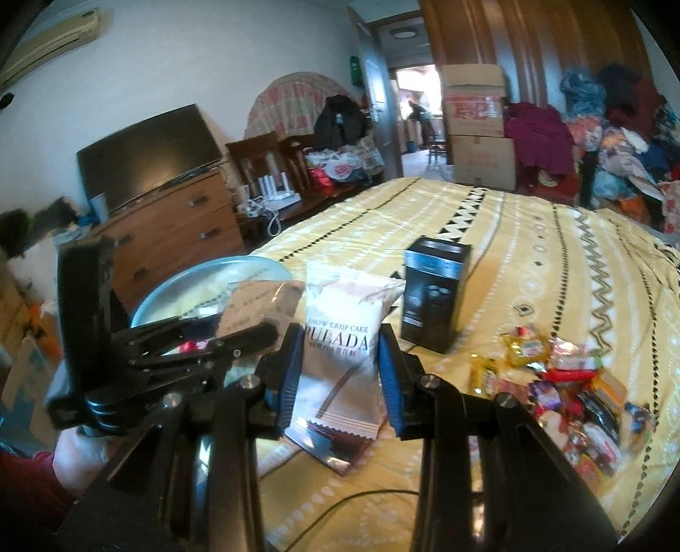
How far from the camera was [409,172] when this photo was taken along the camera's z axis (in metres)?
3.566

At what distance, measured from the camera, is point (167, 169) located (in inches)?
45.10

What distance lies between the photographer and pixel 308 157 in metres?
1.962

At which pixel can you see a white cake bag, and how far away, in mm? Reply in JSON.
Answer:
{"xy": [340, 339], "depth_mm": 115}

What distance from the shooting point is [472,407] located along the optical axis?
0.068 metres

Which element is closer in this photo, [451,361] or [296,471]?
[296,471]

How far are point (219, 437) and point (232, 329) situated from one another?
148 mm

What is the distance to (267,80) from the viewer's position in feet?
5.279

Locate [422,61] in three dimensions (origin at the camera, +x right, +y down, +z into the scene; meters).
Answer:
(1.451, -3.468, 3.144)

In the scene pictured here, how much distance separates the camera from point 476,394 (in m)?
0.314

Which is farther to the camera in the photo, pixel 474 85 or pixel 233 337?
pixel 474 85

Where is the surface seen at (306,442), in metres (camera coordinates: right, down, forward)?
(-0.040, 0.242, 0.307)

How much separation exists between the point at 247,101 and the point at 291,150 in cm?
54.0

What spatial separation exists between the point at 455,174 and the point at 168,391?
5.906ft

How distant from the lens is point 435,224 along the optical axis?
83.5cm

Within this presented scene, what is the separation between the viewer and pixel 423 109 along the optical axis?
4.000m

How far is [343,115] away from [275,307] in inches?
87.04

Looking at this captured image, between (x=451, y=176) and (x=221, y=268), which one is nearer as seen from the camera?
(x=221, y=268)
